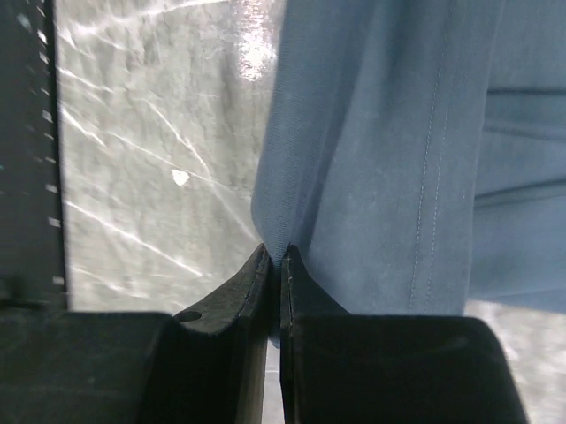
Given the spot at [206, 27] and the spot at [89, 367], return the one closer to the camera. The spot at [89, 367].
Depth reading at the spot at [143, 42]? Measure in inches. 7.1 in.
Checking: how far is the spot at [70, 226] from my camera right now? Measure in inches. 8.2 in.
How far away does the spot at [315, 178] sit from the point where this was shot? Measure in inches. 6.8 in.
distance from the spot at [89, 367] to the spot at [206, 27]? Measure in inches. 7.2 in.
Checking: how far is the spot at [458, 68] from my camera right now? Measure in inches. 6.5 in.
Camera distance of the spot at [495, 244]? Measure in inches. 6.9 in.
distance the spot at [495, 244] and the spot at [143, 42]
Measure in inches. 8.3 in.
